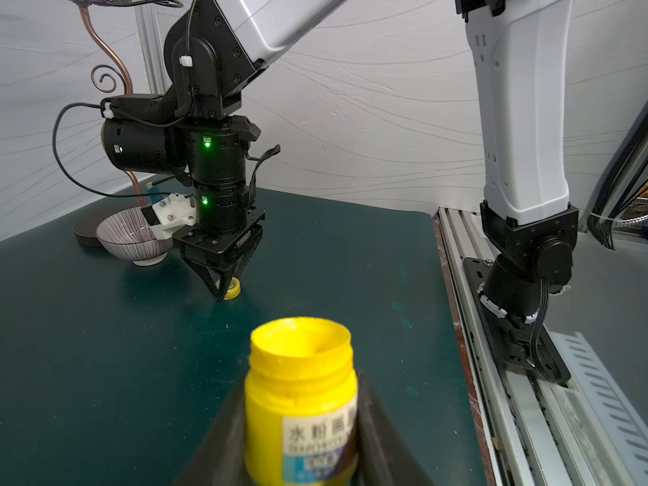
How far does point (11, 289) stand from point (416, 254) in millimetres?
587

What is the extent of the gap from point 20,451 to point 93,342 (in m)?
0.098

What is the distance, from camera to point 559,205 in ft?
0.929

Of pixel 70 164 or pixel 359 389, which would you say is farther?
pixel 70 164

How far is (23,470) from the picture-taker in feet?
0.638

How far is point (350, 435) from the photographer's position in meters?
0.073

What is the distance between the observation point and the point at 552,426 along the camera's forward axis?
10.71 inches

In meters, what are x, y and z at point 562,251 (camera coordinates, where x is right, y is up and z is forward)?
(0.239, -0.008, 0.291)

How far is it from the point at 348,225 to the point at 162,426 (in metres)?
0.406

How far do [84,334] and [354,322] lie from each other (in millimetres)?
311

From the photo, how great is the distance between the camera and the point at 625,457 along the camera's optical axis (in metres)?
0.250

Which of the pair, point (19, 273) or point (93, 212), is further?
point (93, 212)

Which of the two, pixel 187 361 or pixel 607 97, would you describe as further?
pixel 607 97

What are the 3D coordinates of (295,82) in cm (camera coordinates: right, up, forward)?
(-6.5, 33.1, 58.6)

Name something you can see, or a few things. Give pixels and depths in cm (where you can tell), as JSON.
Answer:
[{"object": "yellow paint jar", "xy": [300, 400], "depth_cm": 6.8}, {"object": "striped bowl", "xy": [132, 237]}]

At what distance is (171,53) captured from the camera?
20.1cm

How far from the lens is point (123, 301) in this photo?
0.335 meters

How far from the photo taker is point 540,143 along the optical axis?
25.6 cm
